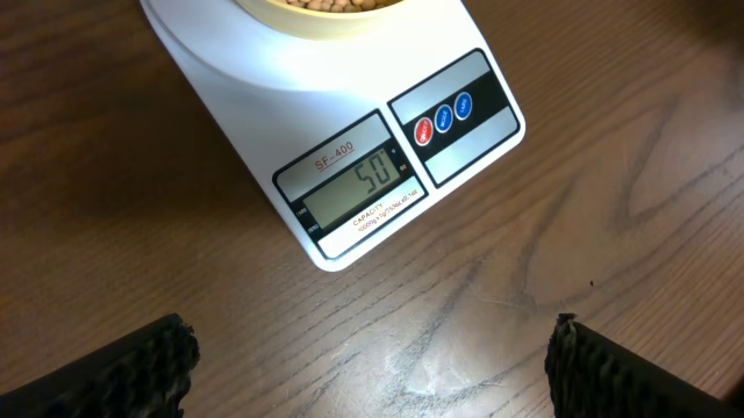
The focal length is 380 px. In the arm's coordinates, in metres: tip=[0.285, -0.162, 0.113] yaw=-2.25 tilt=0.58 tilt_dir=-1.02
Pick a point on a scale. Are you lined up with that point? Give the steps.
Scale: pixel (365, 120)
Where the gripper would land: (327, 288)
Gap right in the image ≈ 0.014 m
Gap up in the image ≈ 0.089 m
Image right, in the arm's axes = (cos(yaw), sin(yaw)) = (cos(-2.25), sin(-2.25)) = (-0.628, -0.778)
Image up, in the arm's axes = (-sin(yaw), cos(yaw)) = (0.778, -0.628)
Move = gap right · image right + gap up · image up = 0.014 · (-0.628, -0.778) + 0.089 · (0.778, -0.628) = (0.060, -0.067) m
Target = tip + move = (0.285, -0.162) + (0.060, -0.067) = (0.345, -0.229) m
Distance to move = √(0.060² + (-0.067)²) = 0.090 m
Lined up (within 0.02 m)? 0.090 ≥ 0.02, so no
